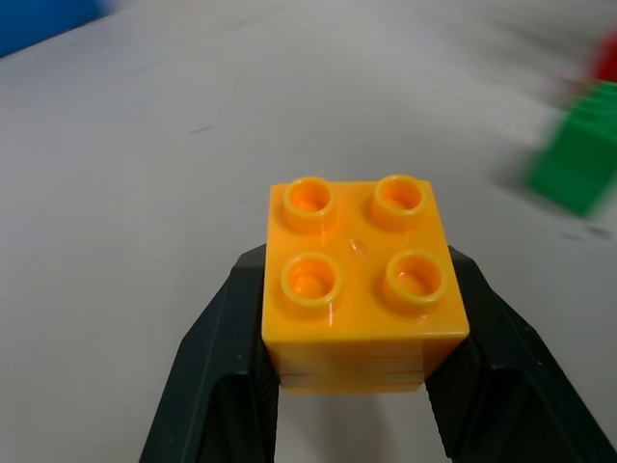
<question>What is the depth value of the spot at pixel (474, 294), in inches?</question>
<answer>2.9 inches</answer>
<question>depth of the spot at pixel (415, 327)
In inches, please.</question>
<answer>2.4 inches</answer>
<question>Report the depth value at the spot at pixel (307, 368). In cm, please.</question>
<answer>7.2 centimeters</answer>
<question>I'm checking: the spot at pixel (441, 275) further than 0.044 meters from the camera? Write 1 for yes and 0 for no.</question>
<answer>1</answer>
